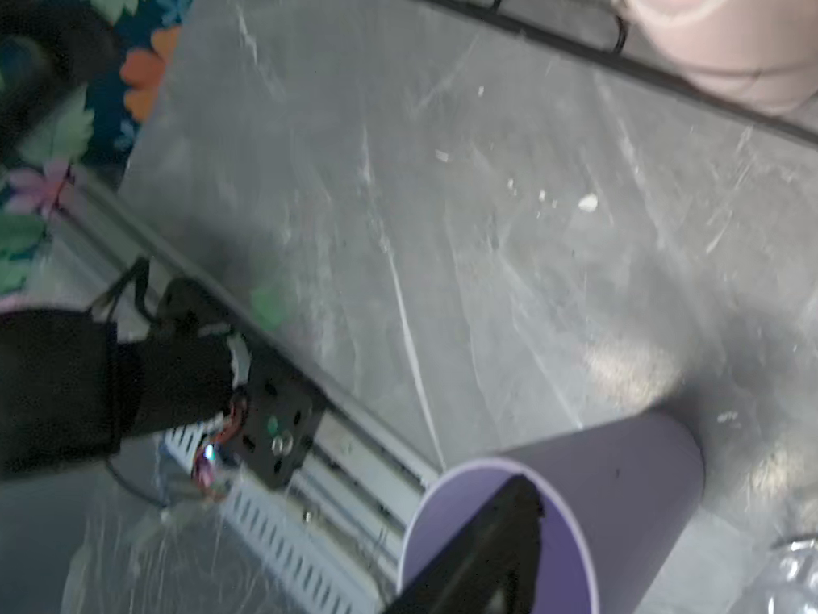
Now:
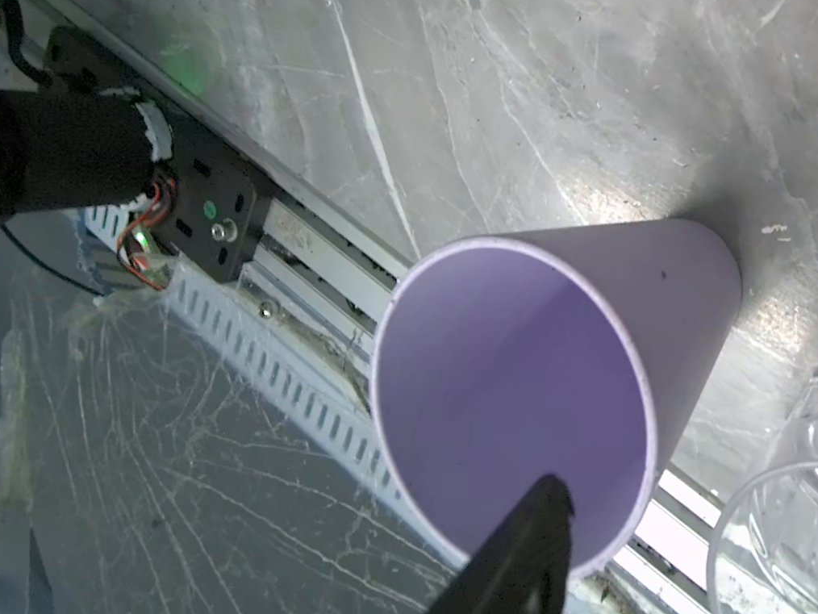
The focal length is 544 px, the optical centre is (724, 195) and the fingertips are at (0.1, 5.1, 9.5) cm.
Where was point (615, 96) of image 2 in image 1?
[599, 312]
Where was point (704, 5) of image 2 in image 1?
[664, 239]
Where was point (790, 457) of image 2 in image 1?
out of view
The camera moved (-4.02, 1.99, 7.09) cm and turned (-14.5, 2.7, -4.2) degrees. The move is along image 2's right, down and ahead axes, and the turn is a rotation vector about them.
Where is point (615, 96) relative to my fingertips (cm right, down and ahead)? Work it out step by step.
In image 1: (599, 312)
Lens distortion: small, but non-square pixels can throw off triangulation
Estimated depth ~ 26.2 cm
Right of the camera ~ -5.3 cm
Down from the camera ~ -4.5 cm
Offset = (right, down, depth) - fingertips = (-5.3, -4.5, 26.2) - (0.1, 5.1, 9.5) = (-5.4, -9.6, 16.7) cm
If I closed now, would that point be between the fingertips? no
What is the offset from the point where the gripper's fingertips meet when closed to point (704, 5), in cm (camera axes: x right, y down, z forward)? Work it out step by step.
In image 1: (664, 239)
Lens distortion: small, but non-square pixels can throw off triangulation
Estimated depth ~ 24.5 cm
Right of the camera ~ -0.9 cm
Down from the camera ~ -8.0 cm
Offset = (right, down, depth) - fingertips = (-0.9, -8.0, 24.5) - (0.1, 5.1, 9.5) = (-1.0, -13.1, 15.0) cm
If I closed now, would that point be between the fingertips? no
